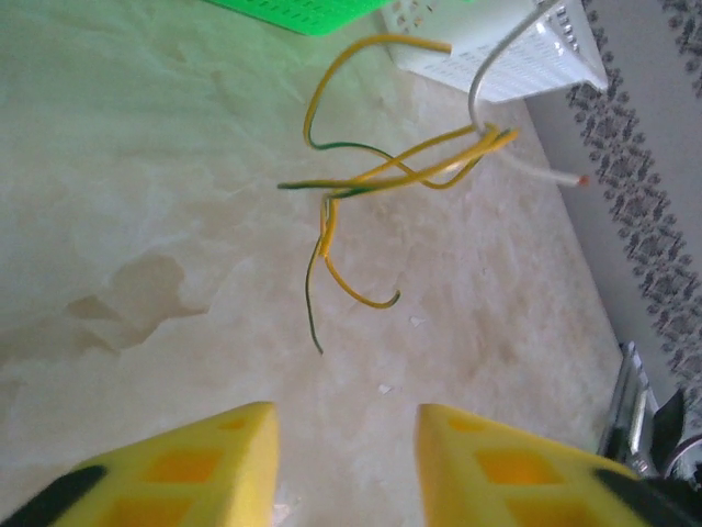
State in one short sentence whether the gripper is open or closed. The gripper is open.
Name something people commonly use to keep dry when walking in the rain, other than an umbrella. a raincoat
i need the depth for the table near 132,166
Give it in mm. approximately 156 mm
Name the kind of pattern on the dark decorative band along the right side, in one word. floral
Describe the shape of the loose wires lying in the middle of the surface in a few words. thin, curved and tangled
